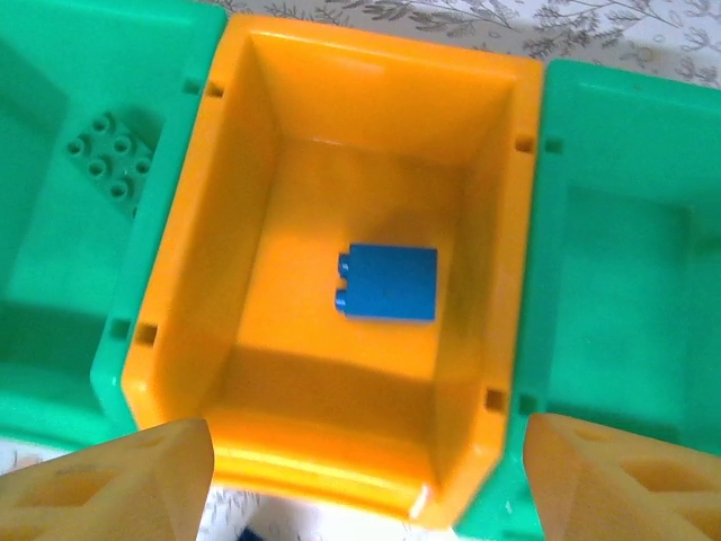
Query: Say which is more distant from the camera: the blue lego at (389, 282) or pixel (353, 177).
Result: Pixel (353, 177) is more distant.
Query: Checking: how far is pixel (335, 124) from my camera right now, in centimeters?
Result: Estimated at 21.3 centimeters.
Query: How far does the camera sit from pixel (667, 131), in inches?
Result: 6.8 inches.
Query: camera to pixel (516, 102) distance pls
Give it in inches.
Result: Depth: 6.2 inches.
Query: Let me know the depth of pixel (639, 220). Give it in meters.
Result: The camera is 0.227 meters from pixel (639, 220).
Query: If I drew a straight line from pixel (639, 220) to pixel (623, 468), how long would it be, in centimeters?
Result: The distance is about 19.8 centimeters.
